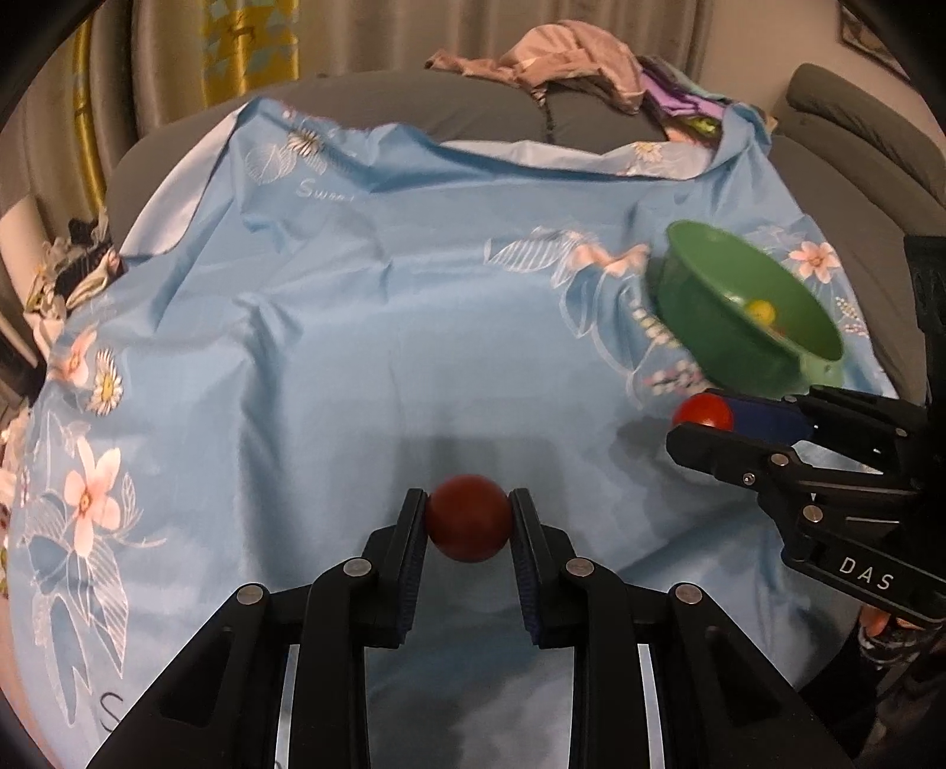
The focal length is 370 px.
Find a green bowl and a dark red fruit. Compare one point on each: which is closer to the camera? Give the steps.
Green bowl: pixel (698, 308), depth ≈ 22.8 cm
Dark red fruit: pixel (469, 518), depth ≈ 10.2 cm
Comparison: 10.2 < 22.8
Closer to the camera: dark red fruit
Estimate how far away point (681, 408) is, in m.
0.135
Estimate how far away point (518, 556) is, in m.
0.092
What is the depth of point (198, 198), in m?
0.354
